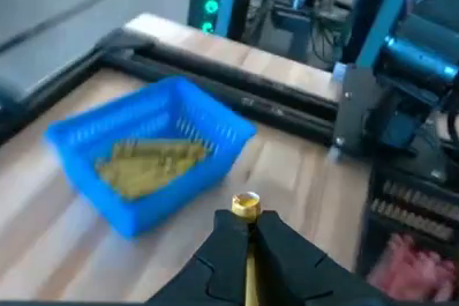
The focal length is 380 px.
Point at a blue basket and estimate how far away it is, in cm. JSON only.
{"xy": [168, 111], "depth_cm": 40.2}
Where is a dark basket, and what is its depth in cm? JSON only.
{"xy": [412, 208], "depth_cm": 35.4}
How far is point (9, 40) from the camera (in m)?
2.121
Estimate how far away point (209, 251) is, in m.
0.076
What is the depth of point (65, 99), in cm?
42.7
